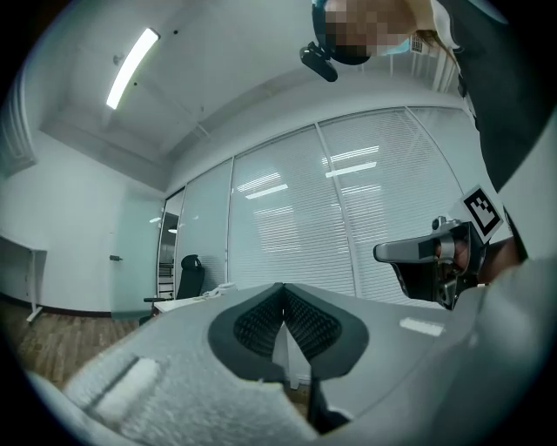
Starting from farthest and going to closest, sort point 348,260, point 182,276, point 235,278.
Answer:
point 182,276 > point 235,278 > point 348,260

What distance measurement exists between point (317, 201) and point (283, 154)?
646 mm

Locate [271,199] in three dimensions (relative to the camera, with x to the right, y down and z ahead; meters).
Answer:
(-0.092, -0.184, 1.177)

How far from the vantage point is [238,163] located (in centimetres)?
150.8

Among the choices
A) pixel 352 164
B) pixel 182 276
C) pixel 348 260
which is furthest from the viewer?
pixel 182 276

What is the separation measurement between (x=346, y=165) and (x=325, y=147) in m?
0.281

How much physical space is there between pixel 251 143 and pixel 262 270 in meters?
1.476

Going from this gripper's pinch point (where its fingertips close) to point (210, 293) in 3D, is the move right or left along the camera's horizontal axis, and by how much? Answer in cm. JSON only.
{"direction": "left", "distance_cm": 57.9}

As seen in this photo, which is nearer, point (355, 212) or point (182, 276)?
point (355, 212)

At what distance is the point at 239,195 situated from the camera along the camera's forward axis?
1.342 m

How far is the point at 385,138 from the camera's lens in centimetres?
89.9

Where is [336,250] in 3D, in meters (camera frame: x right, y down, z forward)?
(0.386, 0.212, 0.867)

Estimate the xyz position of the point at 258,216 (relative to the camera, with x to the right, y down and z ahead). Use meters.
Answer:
(-0.203, -0.034, 1.182)

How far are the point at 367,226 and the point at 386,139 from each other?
0.856 m

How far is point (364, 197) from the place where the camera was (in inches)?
34.52

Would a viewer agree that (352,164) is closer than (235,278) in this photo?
Yes

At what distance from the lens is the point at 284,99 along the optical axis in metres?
1.533

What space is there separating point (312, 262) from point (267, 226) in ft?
1.577

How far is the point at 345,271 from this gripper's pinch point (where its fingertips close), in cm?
87.1

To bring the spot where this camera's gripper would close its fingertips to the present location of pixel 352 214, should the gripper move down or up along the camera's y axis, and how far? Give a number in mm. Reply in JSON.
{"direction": "up", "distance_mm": 93}

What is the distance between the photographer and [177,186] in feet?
6.651

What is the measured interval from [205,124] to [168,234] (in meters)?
2.366

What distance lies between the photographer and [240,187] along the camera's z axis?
1370mm

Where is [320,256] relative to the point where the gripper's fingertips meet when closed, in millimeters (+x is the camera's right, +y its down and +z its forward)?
(273, 207, 788)

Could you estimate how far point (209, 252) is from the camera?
4.348 feet

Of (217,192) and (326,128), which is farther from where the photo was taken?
(217,192)

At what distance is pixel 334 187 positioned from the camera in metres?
0.980
